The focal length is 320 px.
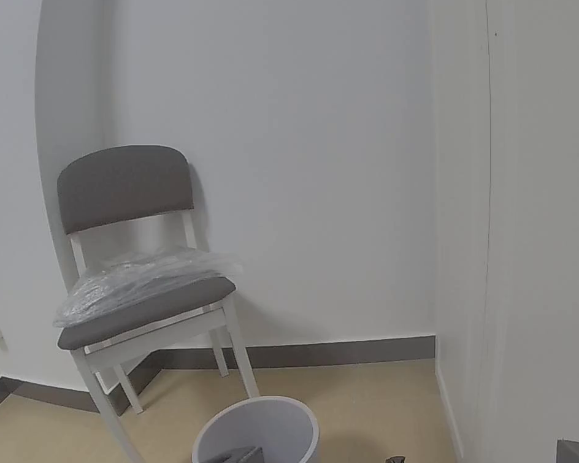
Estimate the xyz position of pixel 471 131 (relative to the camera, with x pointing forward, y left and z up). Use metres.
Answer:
(0.356, -0.221, 0.139)

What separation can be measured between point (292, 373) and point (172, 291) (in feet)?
1.87

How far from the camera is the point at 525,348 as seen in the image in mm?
206

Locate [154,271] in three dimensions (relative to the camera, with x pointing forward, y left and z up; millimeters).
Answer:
(737, 312, -81)

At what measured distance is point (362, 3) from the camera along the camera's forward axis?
821 millimetres

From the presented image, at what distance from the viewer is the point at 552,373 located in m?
0.16

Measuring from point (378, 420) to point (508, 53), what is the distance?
0.86m

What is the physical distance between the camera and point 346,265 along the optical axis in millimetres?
979

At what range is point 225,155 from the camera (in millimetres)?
1011

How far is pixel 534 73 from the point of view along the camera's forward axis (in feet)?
0.60

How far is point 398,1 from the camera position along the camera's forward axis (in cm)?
79.1

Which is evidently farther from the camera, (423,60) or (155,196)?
(155,196)

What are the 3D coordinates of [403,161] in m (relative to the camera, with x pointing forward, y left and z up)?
(0.875, -0.316, 0.211)

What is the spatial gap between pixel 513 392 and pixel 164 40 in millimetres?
1263

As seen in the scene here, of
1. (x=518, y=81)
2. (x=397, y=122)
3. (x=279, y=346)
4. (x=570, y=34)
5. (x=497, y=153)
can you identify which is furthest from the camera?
(x=279, y=346)

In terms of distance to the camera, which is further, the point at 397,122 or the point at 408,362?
the point at 408,362

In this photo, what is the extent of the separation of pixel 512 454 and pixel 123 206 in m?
1.04

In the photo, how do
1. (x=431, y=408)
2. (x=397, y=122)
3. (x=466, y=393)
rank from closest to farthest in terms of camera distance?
(x=466, y=393) < (x=431, y=408) < (x=397, y=122)

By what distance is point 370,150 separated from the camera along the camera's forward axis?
89.5 centimetres

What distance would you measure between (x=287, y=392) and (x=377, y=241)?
0.56m

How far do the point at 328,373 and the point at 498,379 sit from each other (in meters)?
0.83

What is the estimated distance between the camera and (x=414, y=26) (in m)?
0.79

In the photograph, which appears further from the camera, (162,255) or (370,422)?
(162,255)
